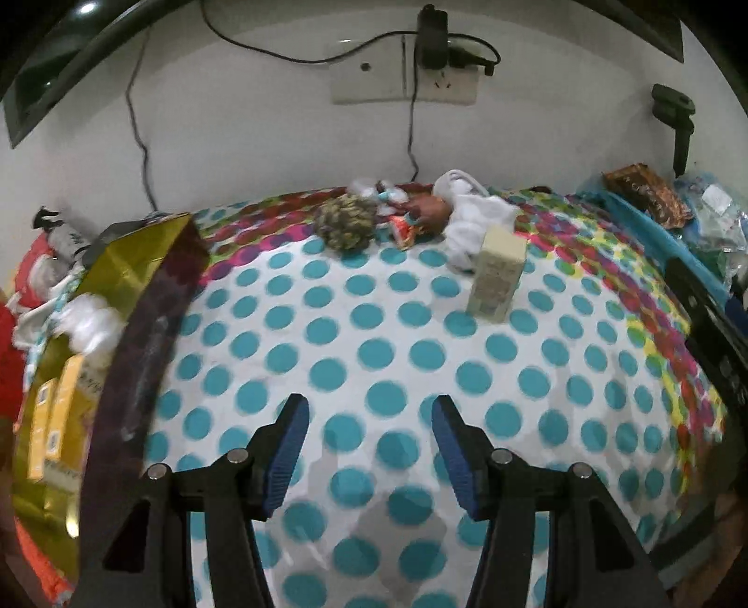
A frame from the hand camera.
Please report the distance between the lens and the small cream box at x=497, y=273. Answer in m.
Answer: about 0.161 meters
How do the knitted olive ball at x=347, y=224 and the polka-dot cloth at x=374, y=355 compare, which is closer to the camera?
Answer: the polka-dot cloth
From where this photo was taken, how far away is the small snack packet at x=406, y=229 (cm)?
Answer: about 23.9 centimeters
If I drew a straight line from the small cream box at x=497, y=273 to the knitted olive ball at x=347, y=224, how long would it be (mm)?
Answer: about 124 millimeters
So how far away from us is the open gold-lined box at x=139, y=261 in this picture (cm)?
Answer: about 26.6 centimeters
